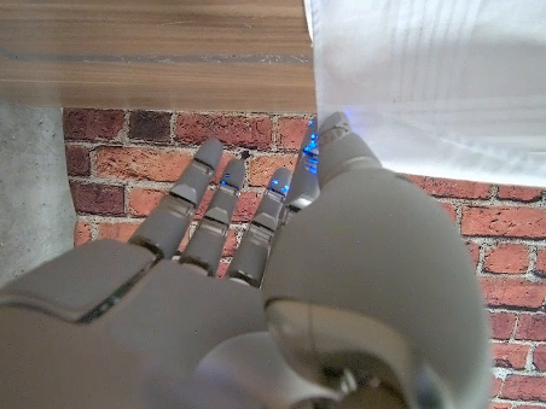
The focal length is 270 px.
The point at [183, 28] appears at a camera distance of 8.2 inches.
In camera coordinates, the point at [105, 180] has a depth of 20.7 inches.
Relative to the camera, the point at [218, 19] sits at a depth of 7.8 inches.
